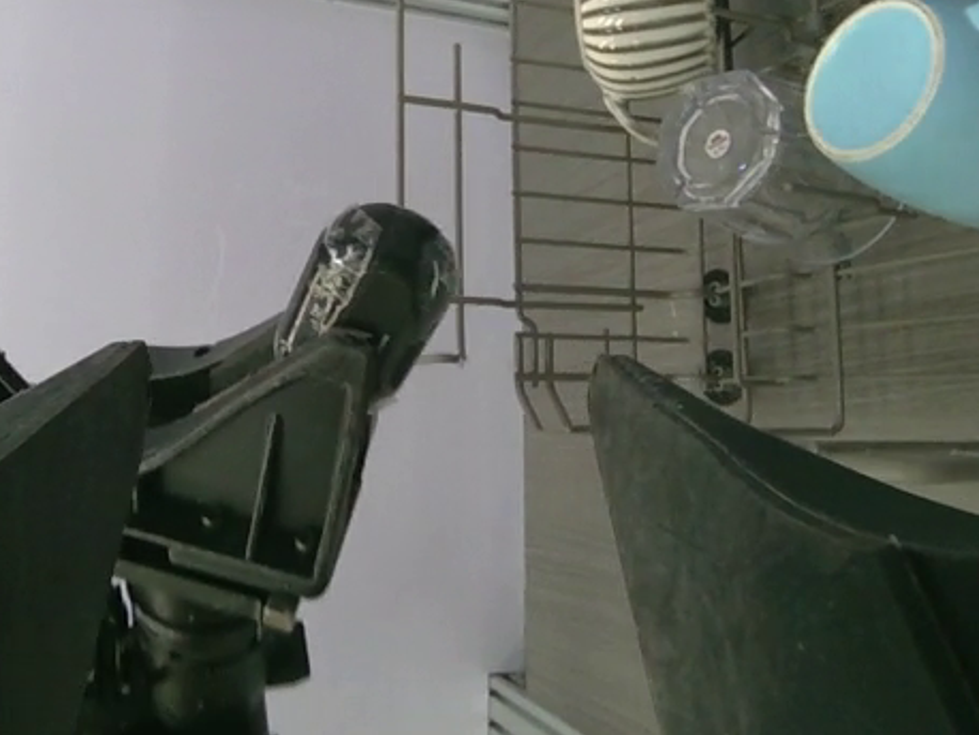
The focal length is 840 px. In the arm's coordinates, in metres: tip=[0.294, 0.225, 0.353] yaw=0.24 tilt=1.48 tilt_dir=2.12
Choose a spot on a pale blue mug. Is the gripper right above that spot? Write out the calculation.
Pale blue mug: at (937, 86)
Going straight down, the gripper lands: right of the picture
Gap right in the picture ≈ -0.023 m
Gap up in the picture ≈ 0.114 m
Picture right, in the arm's axes = (cos(yaw), sin(yaw)) = (cos(0.24), sin(0.24)) = (0.971, 0.238)
Picture up, in the arm's axes = (-sin(yaw), cos(yaw)) = (-0.238, 0.971)
Move = gap right × picture right + gap up × picture up = -0.023 × (0.971, 0.238) + 0.114 × (-0.238, 0.971) = (-0.049, 0.105) m
Goal = tip + move = (0.294, 0.225) + (-0.049, 0.105) = (0.245, 0.330) m
Distance to move = √((-0.049)² + 0.105²) = 0.116 m
Lined up (within 0.02 m)? 0.116 ≥ 0.02, so no
